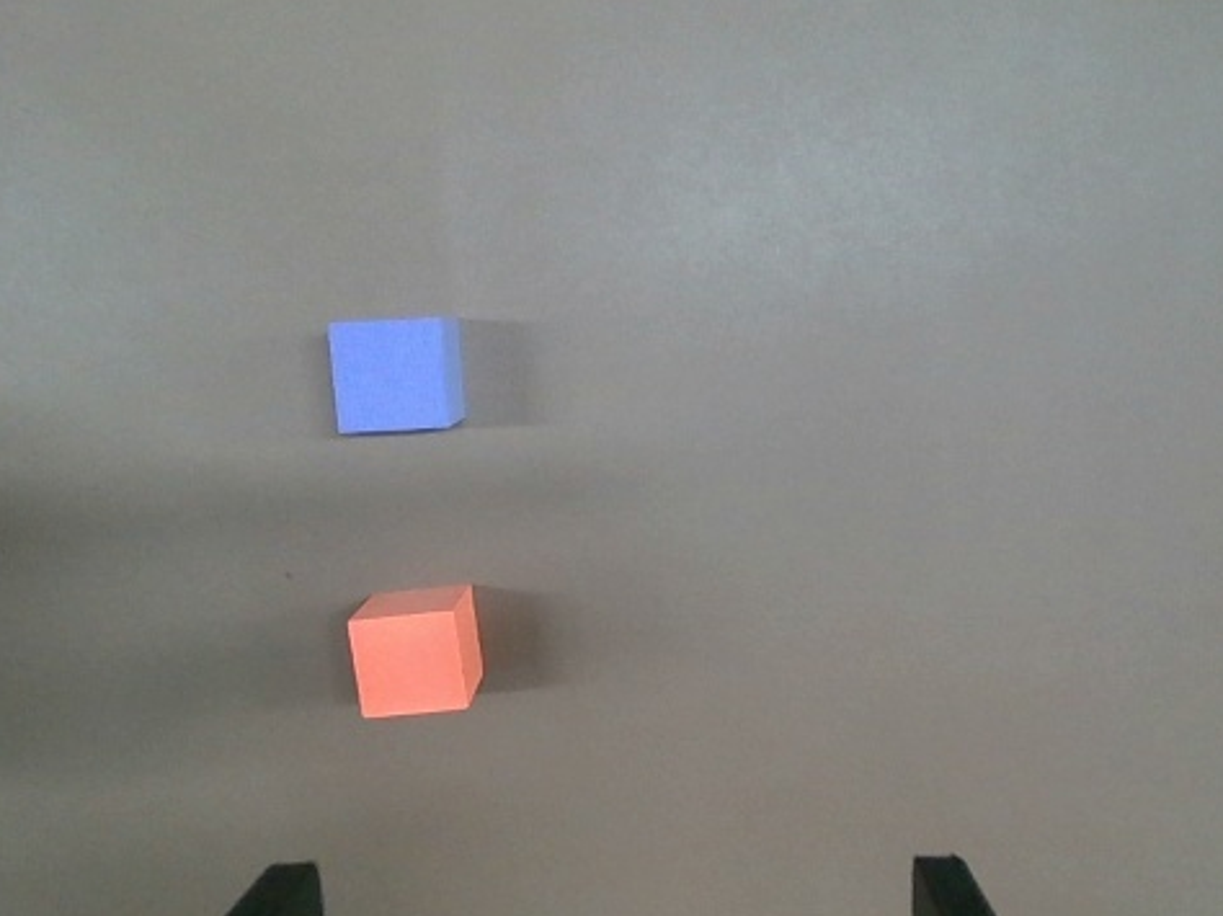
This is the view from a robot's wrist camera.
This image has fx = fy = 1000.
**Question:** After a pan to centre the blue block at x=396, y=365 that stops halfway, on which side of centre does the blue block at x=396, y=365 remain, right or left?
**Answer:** left

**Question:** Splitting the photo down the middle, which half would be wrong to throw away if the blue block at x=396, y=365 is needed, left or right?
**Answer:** left

